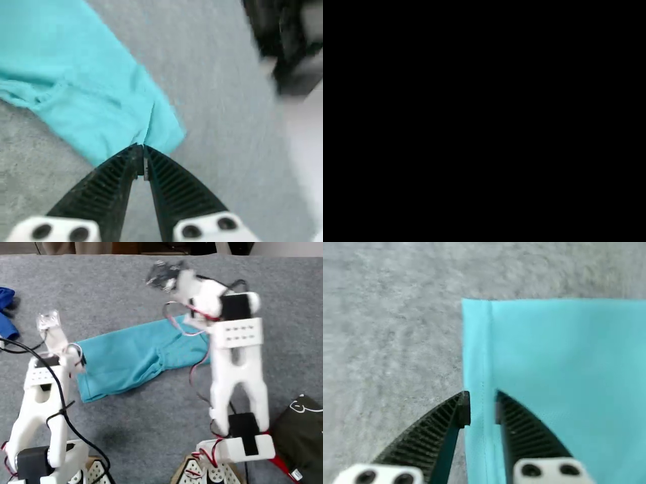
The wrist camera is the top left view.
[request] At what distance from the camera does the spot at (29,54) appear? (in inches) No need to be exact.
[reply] 10 in
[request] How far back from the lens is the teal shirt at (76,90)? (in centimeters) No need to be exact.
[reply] 27 cm
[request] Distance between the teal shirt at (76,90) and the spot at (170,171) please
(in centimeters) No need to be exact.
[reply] 20 cm
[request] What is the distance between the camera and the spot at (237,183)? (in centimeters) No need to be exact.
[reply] 38 cm
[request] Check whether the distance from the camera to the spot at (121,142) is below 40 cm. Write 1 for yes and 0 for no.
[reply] 1
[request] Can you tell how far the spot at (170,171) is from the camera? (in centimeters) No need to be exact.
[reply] 11 cm
